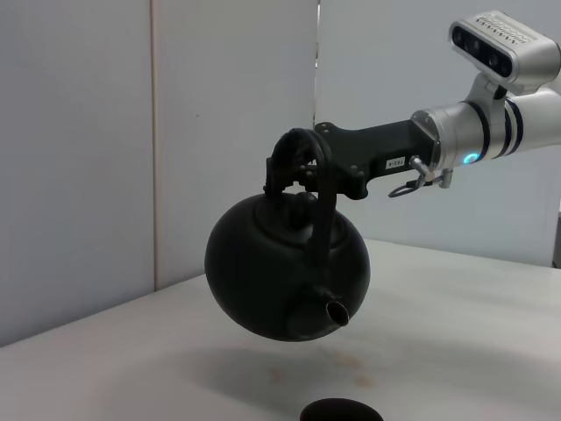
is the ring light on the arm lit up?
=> Yes, it's glowing blue.
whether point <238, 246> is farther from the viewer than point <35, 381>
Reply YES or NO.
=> NO.
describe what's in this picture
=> A silver robot arm with a camera on top and a black gripper holds a tilted black teapot over a white table, with a dark round object below and pale panels behind.
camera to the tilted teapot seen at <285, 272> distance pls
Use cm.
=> 35.2cm.
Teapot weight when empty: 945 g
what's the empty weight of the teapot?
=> 945 g
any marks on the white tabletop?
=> Yes, there are a few faint brownish stains on it below the spout.
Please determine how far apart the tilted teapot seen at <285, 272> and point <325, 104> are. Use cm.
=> 62.3cm.
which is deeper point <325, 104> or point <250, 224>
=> Point <325, 104>.
